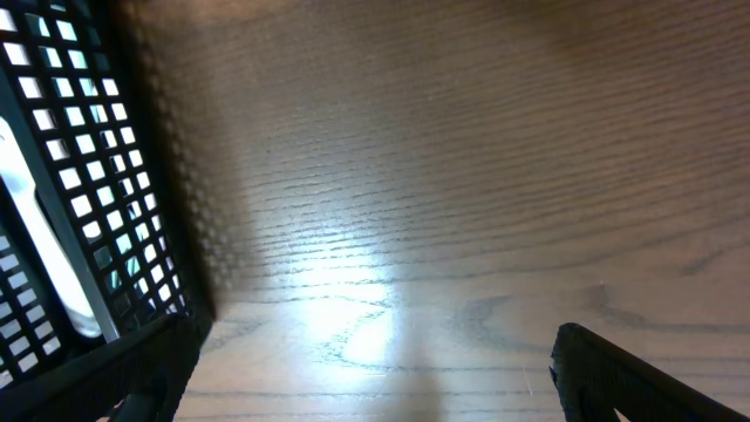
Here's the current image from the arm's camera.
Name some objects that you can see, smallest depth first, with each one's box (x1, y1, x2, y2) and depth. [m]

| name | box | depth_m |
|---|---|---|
| black plastic basket | [0, 0, 210, 383] | 0.163 |
| white plastic utensil | [0, 118, 102, 338] | 0.227 |

